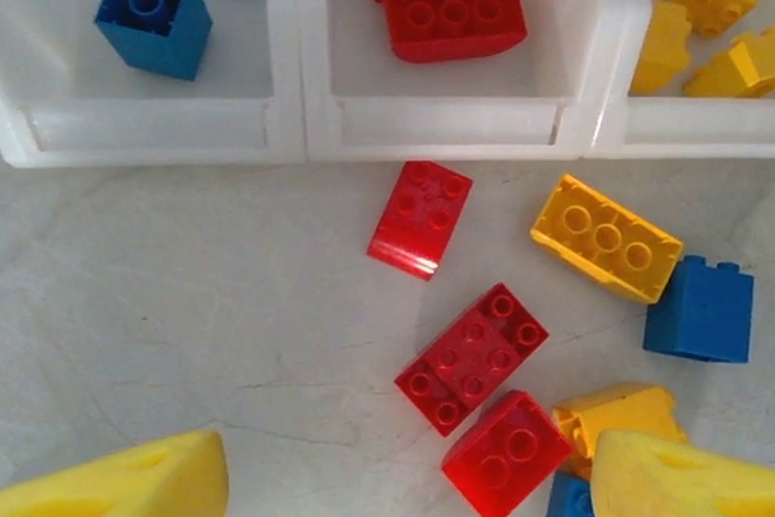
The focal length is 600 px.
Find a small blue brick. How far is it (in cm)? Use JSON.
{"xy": [698, 320], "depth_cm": 25.2}
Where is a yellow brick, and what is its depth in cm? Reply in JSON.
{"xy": [584, 228], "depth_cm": 26.5}
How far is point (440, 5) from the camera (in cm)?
27.7
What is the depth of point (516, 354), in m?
0.252
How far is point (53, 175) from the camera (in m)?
0.268
